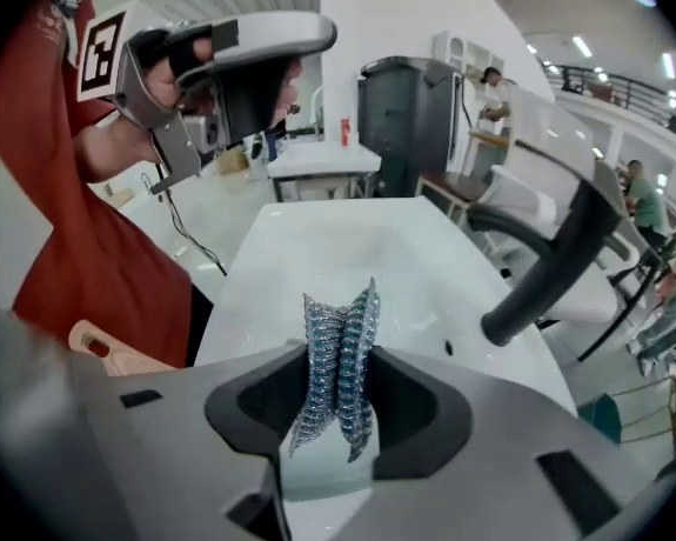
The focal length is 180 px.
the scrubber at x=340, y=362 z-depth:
88 mm
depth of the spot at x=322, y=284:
354 mm
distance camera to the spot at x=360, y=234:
356 mm
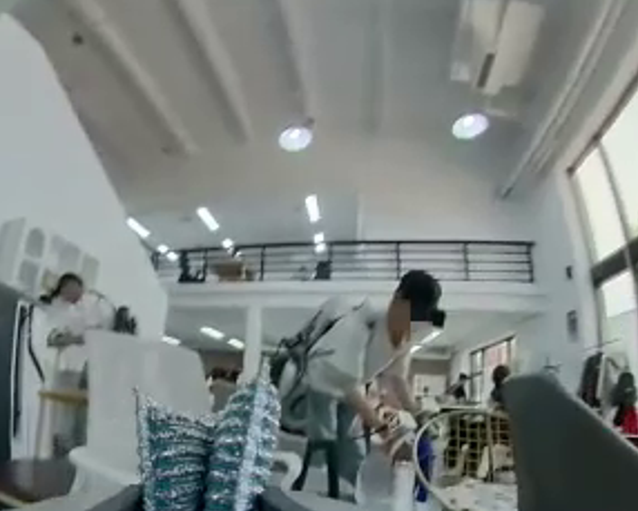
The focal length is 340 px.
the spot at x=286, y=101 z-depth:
6236 mm
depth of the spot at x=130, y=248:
3548 mm
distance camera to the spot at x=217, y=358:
6641 mm
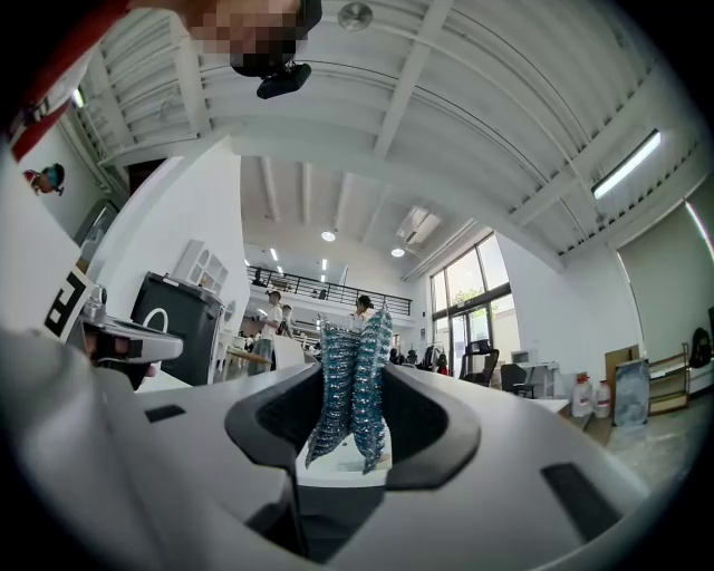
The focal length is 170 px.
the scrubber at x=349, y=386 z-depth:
89 mm
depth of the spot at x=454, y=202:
1478 mm
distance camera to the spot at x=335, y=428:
78 mm
